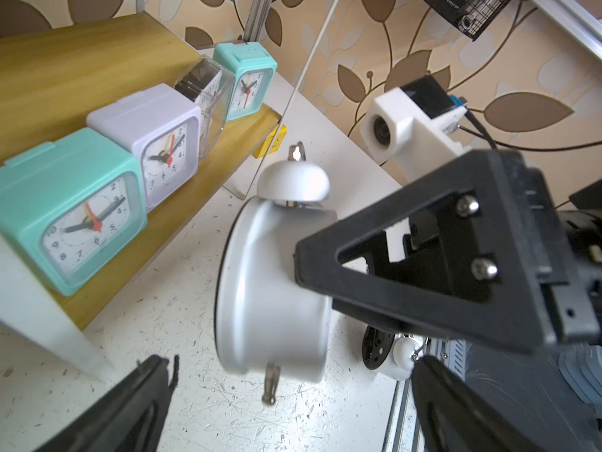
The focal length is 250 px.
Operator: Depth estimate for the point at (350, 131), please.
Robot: Roughly 79.3 cm from the viewpoint.
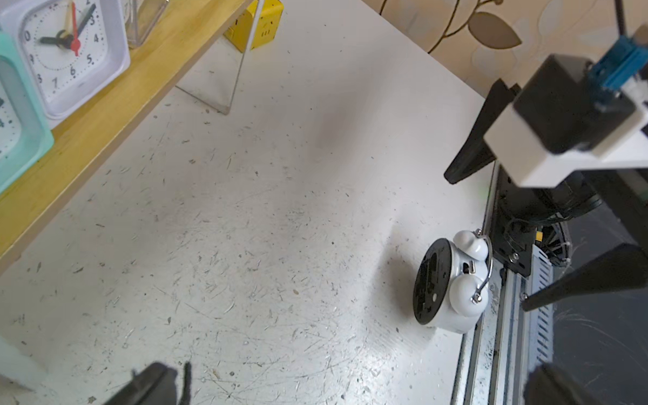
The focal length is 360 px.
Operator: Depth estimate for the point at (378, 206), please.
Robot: Roughly 45.4 cm from the viewpoint.
